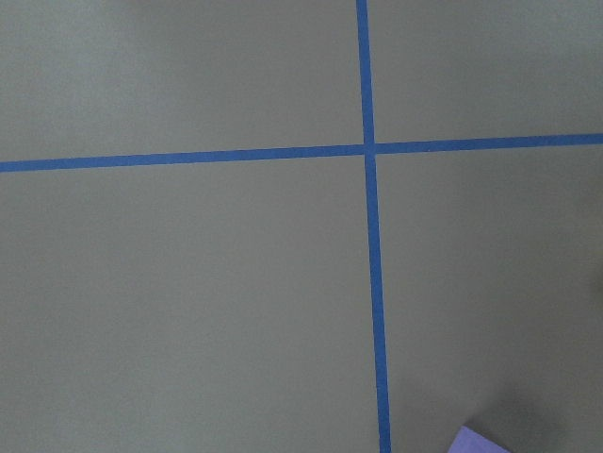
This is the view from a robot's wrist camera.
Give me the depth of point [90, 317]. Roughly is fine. 16 inches
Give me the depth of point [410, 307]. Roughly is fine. 15 inches
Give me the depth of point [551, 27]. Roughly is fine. 16 inches
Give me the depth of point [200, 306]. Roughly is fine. 16 inches
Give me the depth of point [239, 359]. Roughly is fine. 16 inches
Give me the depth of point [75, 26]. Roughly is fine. 17 inches
